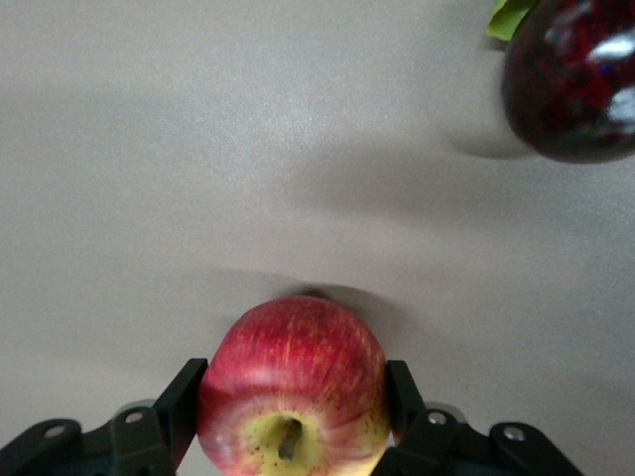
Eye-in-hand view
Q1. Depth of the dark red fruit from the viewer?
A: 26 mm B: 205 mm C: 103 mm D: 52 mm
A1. C

